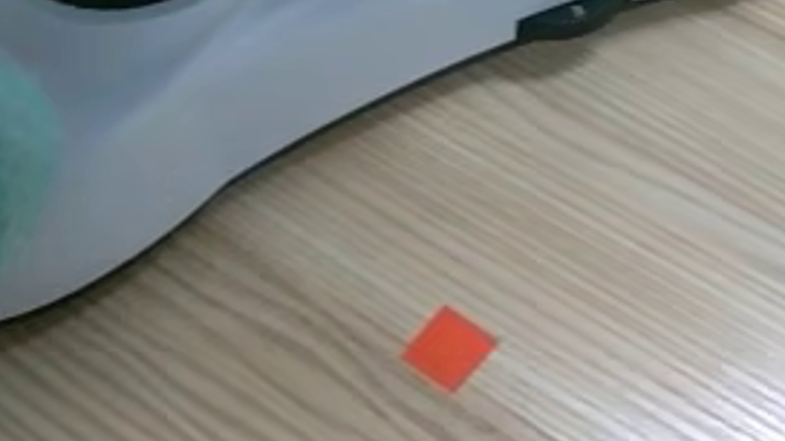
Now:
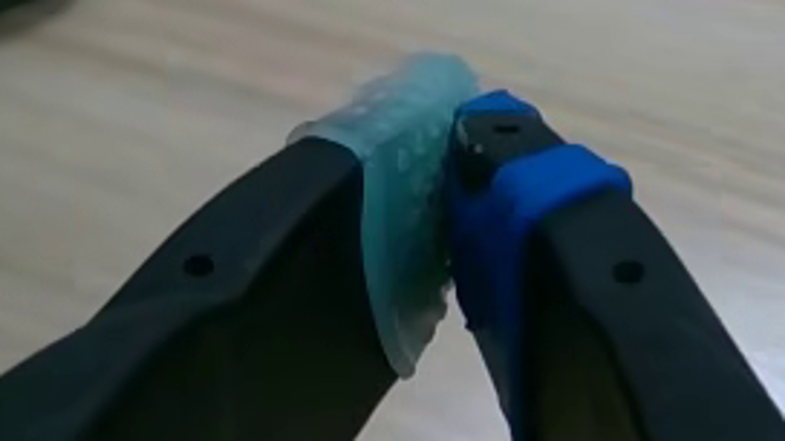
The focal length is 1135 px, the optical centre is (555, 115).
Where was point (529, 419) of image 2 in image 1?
on the gripper
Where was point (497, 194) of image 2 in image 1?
on the gripper
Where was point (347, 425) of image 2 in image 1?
on the gripper
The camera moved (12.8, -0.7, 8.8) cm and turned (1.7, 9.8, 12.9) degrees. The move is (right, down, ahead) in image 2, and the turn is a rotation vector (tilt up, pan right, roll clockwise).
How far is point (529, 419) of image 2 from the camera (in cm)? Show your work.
In image 1: it moves with the camera, so can't triangulate
Depth by eye ≈ 10.9 cm
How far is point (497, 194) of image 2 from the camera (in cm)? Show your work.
In image 1: it moves with the camera, so can't triangulate
Depth by eye ≈ 10.5 cm
